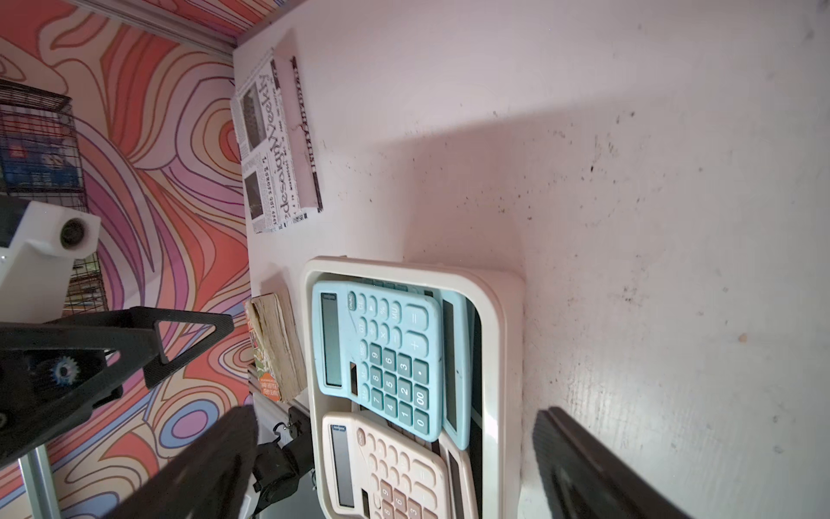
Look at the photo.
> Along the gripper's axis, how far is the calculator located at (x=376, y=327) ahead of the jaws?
About 15.5 centimeters
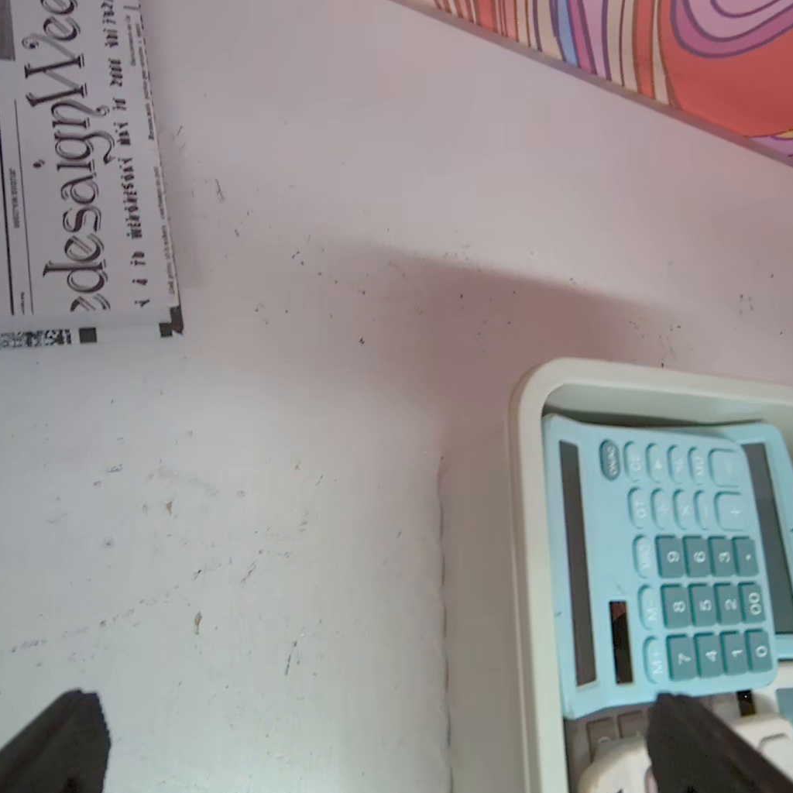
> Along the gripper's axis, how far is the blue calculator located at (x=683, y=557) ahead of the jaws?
About 13.8 centimeters
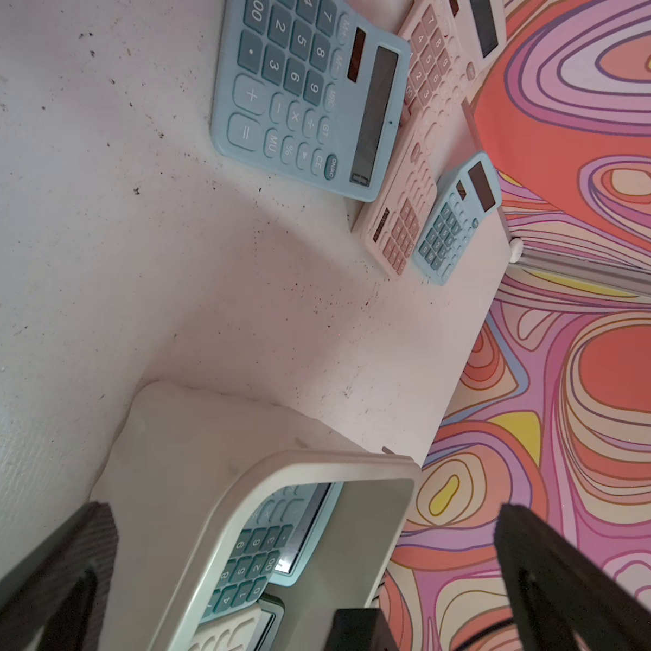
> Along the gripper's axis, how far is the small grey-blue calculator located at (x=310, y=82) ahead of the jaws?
About 23.9 centimeters
